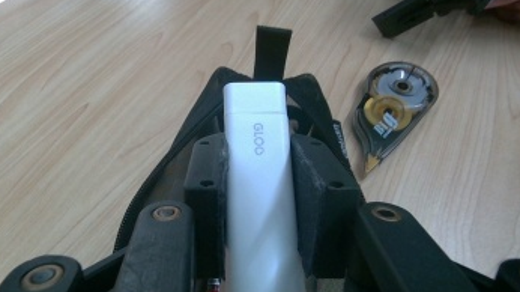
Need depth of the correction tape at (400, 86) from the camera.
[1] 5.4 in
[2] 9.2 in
[2]
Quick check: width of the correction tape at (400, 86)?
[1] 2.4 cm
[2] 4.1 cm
[2]
